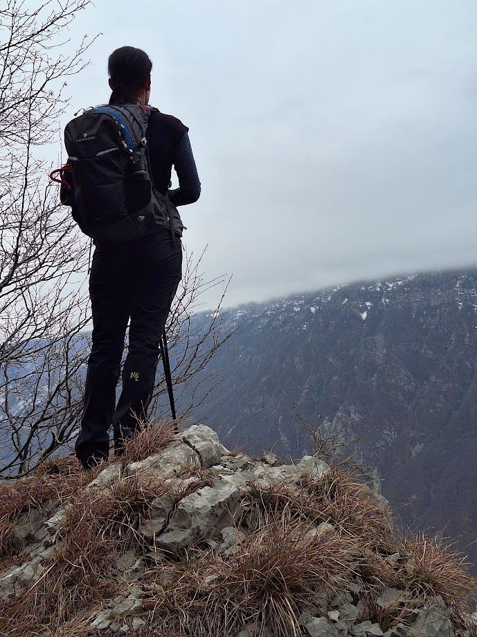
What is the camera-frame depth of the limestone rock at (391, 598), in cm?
240.4
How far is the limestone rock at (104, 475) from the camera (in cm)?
321.7
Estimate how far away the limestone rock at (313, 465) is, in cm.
366.6
